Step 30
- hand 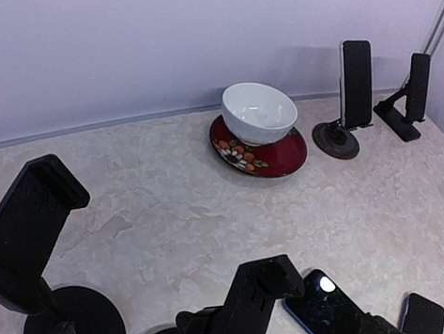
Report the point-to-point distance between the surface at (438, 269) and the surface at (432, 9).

Approx. 63.2 cm

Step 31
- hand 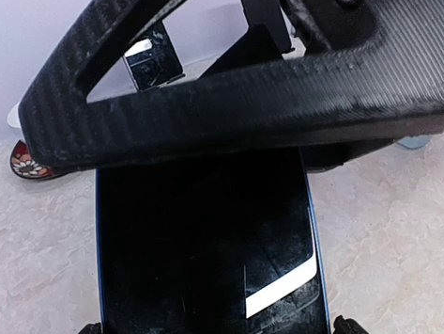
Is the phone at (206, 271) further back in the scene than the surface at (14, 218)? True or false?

False

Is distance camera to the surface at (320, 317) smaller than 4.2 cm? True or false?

False

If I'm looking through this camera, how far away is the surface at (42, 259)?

Approx. 31.1 cm

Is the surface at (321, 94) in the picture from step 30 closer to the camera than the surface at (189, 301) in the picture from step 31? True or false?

False

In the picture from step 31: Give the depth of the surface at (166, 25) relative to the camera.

Approx. 58.5 cm

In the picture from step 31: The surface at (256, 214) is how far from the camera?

Approx. 9.7 cm

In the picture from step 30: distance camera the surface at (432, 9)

Approx. 65.7 cm

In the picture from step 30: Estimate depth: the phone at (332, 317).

Approx. 34.9 cm

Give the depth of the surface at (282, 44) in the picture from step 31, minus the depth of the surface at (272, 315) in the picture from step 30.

17.9 cm

